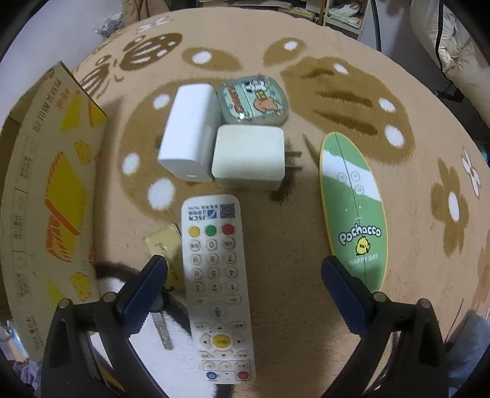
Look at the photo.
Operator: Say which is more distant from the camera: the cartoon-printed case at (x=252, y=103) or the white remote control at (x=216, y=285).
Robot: the cartoon-printed case
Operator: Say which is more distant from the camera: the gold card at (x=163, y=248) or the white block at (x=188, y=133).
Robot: the gold card
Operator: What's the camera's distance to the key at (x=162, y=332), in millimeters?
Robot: 119 millimeters
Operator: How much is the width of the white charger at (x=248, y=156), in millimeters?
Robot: 50 millimeters
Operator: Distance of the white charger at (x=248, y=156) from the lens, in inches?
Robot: 5.1 inches
